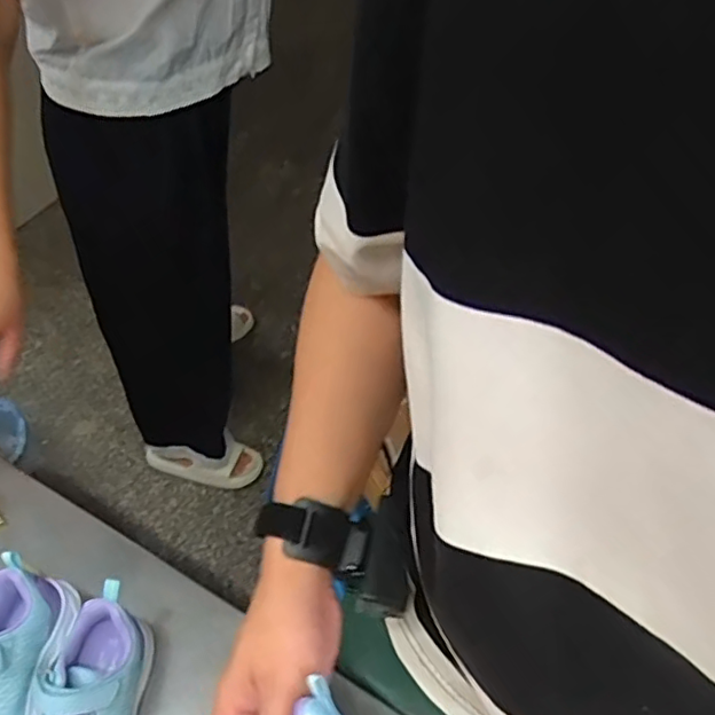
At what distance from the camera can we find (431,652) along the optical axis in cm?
40.6

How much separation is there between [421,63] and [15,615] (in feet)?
1.666

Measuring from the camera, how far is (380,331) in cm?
40.2

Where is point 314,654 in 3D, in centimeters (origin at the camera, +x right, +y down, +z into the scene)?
(-2.2, 15.9, 33.5)

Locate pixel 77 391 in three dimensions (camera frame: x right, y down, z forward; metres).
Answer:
(-0.742, 0.088, 1.673)

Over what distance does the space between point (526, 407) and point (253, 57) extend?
0.847 metres

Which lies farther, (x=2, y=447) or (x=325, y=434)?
(x=2, y=447)

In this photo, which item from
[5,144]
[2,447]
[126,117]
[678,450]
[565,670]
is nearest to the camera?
[678,450]

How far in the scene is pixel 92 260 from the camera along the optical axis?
88.9cm

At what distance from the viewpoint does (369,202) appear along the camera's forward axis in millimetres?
312

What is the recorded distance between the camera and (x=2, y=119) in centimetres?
71.5

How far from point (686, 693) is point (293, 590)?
7.35 inches

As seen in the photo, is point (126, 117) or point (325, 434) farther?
point (126, 117)

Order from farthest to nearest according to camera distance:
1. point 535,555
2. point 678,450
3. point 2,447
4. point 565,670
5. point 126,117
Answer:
1. point 2,447
2. point 126,117
3. point 565,670
4. point 535,555
5. point 678,450

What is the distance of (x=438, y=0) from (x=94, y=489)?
1441mm

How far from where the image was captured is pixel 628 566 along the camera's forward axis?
0.246 m

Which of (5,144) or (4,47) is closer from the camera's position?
(4,47)

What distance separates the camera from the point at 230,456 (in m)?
1.466

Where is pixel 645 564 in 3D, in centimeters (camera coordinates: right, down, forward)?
(9.7, 7.3, 24.1)

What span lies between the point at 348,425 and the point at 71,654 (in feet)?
1.041

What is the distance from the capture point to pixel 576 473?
0.242 m

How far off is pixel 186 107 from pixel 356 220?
26.49 inches

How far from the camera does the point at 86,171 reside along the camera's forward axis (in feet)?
2.827
